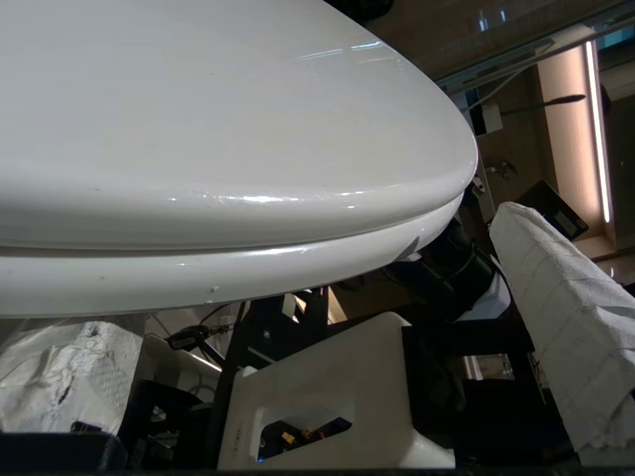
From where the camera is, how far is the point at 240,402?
48.7cm

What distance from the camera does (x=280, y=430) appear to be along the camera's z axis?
485mm

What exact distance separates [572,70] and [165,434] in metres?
1.588

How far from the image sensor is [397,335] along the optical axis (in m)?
0.365

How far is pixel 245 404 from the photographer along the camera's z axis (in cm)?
48.0

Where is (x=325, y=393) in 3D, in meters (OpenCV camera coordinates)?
(0.007, 0.153, 0.420)

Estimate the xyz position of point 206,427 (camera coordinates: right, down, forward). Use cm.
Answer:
(-14.2, 24.1, 53.0)

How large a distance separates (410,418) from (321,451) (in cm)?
9.0

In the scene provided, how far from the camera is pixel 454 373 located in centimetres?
34.7

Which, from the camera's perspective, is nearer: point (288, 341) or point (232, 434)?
point (232, 434)

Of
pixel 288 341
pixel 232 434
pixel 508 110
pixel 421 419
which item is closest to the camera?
pixel 421 419

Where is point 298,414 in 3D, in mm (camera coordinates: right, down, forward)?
(-21, 190, 455)

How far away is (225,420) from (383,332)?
234mm

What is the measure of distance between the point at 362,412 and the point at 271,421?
14.7 centimetres

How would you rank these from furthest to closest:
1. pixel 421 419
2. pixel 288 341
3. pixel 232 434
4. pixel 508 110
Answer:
pixel 508 110
pixel 288 341
pixel 232 434
pixel 421 419

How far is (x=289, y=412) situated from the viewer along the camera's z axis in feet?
1.479

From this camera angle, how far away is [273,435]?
48.1 cm

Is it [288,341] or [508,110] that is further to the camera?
[508,110]

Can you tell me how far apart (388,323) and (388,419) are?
0.082 metres

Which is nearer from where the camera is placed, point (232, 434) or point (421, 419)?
point (421, 419)

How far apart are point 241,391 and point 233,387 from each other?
0.019 meters

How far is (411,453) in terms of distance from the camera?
29.9 centimetres

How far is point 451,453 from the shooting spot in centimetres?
32.0
